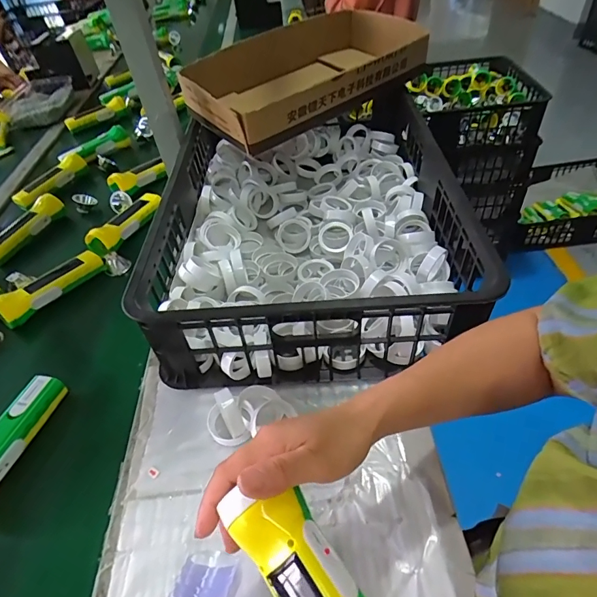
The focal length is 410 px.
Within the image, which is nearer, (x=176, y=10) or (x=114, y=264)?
(x=114, y=264)

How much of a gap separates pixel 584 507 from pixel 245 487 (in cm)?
18.9

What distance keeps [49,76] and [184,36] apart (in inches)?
34.71

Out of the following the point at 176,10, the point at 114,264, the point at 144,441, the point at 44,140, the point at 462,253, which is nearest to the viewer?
the point at 144,441

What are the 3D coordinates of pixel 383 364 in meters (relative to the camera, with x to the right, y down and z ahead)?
(0.104, 0.080, 0.506)

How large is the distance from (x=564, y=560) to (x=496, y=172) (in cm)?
144.1

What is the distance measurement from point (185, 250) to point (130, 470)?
0.997 ft

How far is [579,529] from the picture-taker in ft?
0.73

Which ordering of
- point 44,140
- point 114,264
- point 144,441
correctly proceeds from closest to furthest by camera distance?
point 144,441 < point 114,264 < point 44,140

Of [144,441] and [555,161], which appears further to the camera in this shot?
[555,161]

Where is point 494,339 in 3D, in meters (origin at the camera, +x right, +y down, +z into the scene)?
(0.170, 0.036, 0.360)

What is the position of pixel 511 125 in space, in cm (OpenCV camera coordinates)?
(66.9, -54.6, 130.6)

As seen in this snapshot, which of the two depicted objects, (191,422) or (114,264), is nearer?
(191,422)

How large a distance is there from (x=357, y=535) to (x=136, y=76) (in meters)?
0.67

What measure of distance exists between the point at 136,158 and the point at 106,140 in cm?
8.5

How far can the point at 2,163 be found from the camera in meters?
1.08

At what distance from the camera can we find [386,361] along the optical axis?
50.6 centimetres

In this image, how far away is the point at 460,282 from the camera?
0.54m

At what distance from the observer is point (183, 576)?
345 millimetres

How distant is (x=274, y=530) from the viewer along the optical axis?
0.842ft

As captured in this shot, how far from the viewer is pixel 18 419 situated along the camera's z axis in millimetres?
481

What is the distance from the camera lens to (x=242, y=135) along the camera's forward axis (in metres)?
0.63

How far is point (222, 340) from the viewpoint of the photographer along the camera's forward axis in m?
0.48
